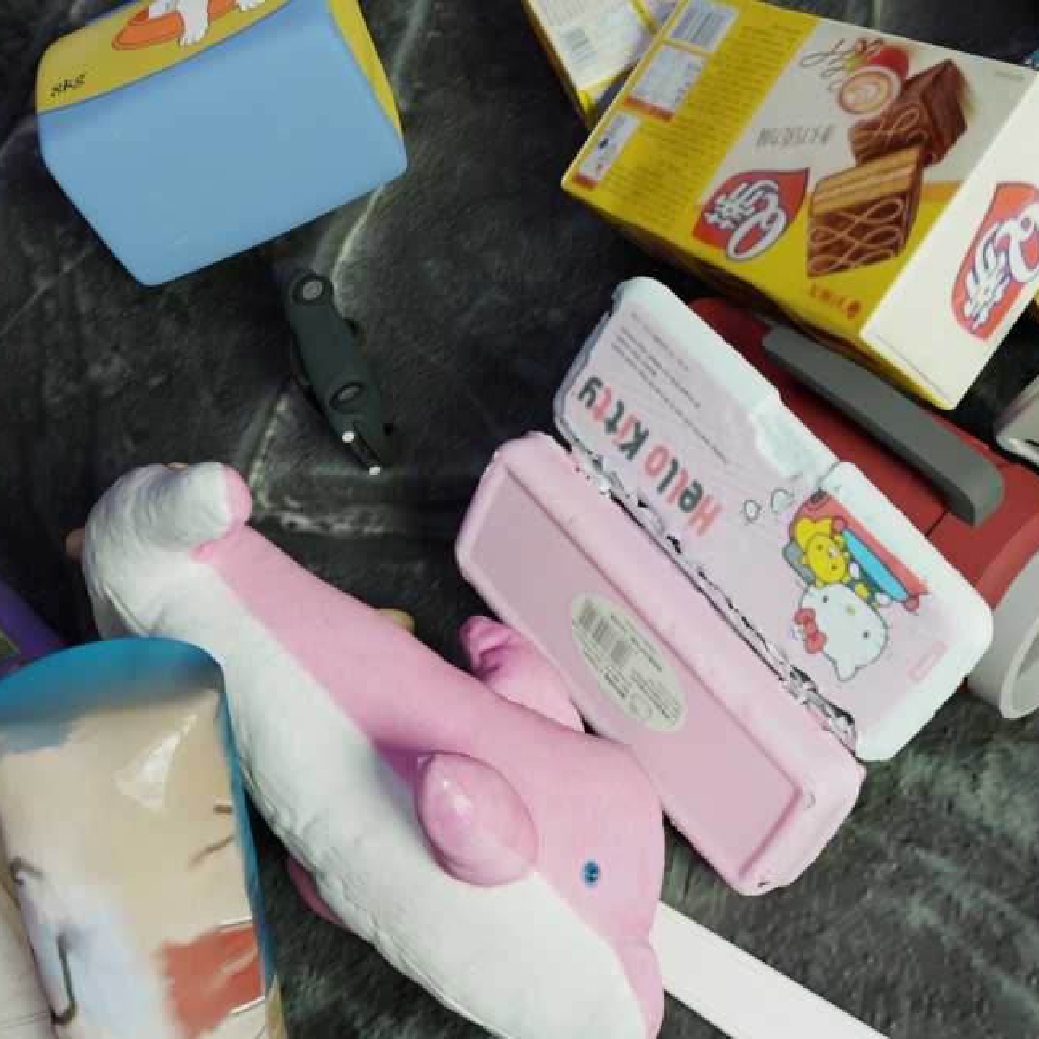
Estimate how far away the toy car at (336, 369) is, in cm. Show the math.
Endpoints: (296, 266), (370, 473)
Actual size ≈ 10.3 cm
Apparent size = √((370 - 296)² + (473 - 266)²) = 220 px
Focal length ≈ 1470 px
Distance = focal length × actual size / apparent size = 1470 × 10.3 / 220 = 68.8 cm
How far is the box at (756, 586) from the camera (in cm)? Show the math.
Endpoints: (499, 449), (854, 804)
Actual size ≈ 18.7 cm
Apparent size = √((854 - 499)² + (804 - 449)²) = 502 px
Distance = focal length × actual size / apparent size = 1470 × 18.7 / 502 = 54.8 cm
